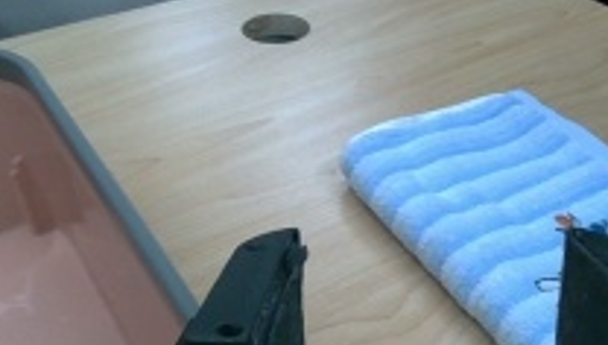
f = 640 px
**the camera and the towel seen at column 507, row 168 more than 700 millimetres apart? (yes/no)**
no

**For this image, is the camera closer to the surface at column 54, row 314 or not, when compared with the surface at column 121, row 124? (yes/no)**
yes

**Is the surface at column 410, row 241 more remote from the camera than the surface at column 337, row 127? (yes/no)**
no

